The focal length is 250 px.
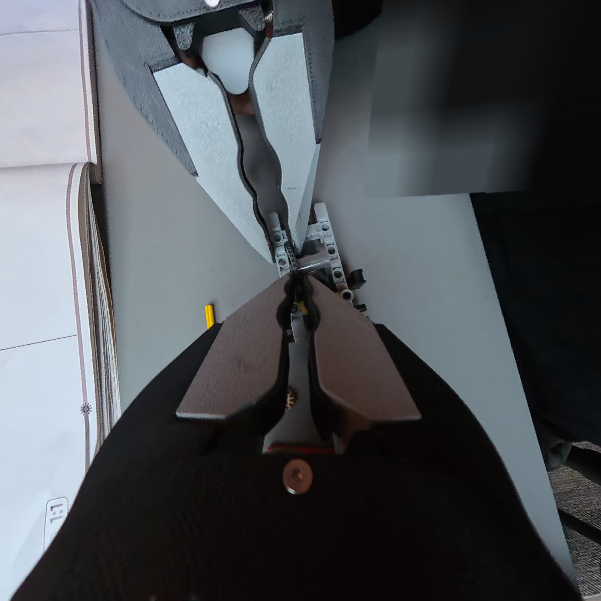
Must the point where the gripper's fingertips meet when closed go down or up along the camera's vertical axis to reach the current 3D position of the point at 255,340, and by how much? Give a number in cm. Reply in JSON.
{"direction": "down", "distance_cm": 2.9}

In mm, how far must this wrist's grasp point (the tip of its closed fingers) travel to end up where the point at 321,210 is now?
53

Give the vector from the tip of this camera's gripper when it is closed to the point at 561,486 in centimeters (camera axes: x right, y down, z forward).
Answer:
(83.2, 60.9, 65.2)

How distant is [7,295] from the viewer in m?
0.15

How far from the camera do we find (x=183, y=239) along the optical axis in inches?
6.82

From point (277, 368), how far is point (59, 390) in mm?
144

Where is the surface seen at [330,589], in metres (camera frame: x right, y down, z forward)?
(0.004, 0.043, 0.038)

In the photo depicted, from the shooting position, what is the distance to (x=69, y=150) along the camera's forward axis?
0.18 m

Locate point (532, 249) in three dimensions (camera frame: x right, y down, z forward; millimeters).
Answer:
(142, -31, 154)

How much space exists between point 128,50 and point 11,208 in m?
0.13

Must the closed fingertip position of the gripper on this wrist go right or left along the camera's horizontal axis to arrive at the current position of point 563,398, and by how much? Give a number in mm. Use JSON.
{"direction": "right", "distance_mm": 168}

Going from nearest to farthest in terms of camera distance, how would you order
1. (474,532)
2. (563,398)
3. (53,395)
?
1. (474,532)
2. (53,395)
3. (563,398)

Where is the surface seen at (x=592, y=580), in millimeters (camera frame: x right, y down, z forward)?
(860, 825, 744)

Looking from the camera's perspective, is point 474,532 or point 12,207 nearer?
point 474,532

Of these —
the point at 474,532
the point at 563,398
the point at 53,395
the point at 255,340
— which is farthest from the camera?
the point at 563,398

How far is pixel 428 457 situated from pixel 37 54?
349 mm

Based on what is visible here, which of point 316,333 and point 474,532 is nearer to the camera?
point 474,532

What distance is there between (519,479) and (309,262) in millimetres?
184

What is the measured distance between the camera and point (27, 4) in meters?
0.20

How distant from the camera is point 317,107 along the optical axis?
119 mm

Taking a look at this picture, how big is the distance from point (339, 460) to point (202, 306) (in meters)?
0.14

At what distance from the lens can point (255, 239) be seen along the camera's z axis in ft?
0.49

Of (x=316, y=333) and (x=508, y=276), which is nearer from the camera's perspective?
(x=316, y=333)

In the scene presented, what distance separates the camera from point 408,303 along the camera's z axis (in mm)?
176

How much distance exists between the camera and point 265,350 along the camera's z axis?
0.08 metres

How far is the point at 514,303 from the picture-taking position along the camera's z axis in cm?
17.1

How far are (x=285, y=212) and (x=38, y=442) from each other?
18.4cm
